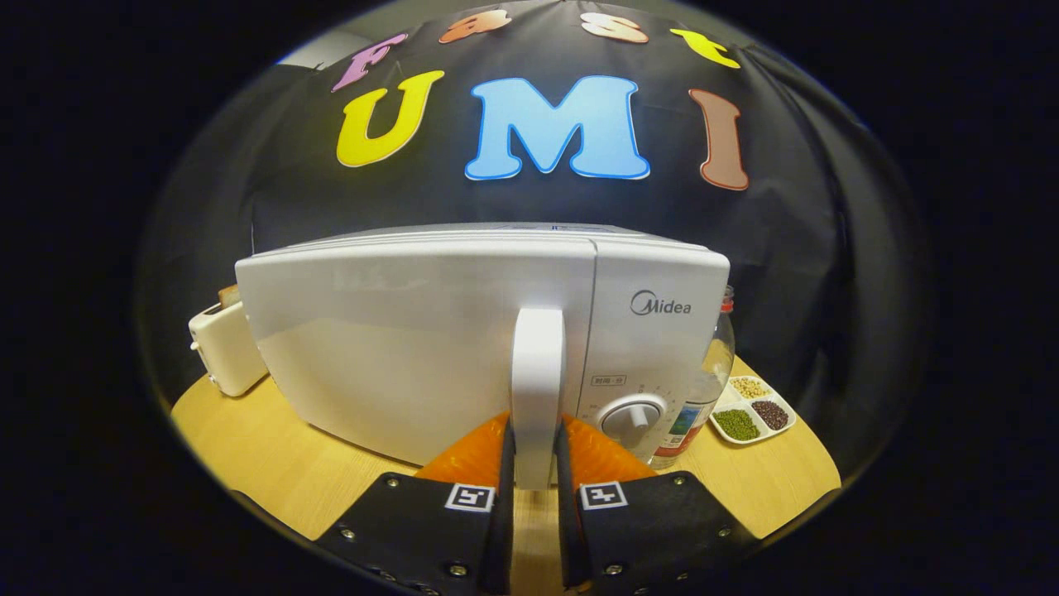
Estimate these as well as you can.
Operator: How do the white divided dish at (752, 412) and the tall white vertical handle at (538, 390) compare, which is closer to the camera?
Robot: It's the tall white vertical handle.
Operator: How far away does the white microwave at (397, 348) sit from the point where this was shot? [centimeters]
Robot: Around 12.6 cm.
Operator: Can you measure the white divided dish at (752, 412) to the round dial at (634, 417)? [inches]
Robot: Estimated: 10.7 in.
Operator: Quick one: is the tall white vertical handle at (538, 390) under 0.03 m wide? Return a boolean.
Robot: True
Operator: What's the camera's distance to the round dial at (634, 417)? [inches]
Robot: About 5.0 in.
